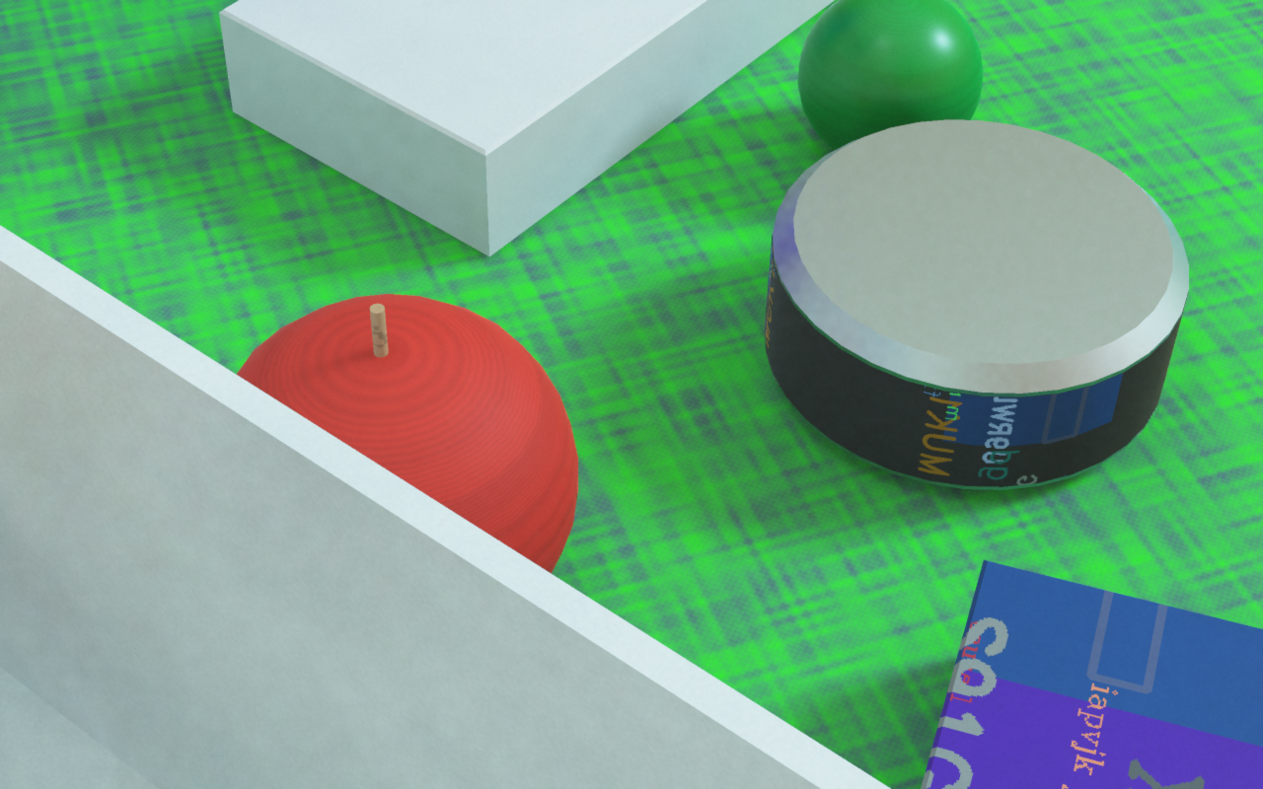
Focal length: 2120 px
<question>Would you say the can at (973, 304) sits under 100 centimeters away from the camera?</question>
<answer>Yep.</answer>
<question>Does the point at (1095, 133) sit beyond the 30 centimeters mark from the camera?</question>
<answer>Yep.</answer>
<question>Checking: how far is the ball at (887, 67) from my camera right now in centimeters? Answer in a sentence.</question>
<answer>The distance from the camera to the ball at (887, 67) comes out to 47.2 centimeters.</answer>
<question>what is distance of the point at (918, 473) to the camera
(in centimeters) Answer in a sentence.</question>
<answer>The camera is separated from the point at (918, 473) by 42.3 centimeters.</answer>
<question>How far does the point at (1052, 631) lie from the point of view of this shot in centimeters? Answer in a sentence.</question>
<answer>The scene depth at the point at (1052, 631) is 36.6 centimeters.</answer>
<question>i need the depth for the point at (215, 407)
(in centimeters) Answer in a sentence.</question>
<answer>In camera coordinates, the point at (215, 407) has a depth of 27.4 centimeters.</answer>
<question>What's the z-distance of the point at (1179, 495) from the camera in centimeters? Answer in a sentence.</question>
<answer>From the lens, the point at (1179, 495) is about 42.8 centimeters away.</answer>
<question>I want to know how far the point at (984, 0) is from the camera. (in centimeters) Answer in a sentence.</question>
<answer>From where the picture was taken, the point at (984, 0) is about 55.4 centimeters away.</answer>
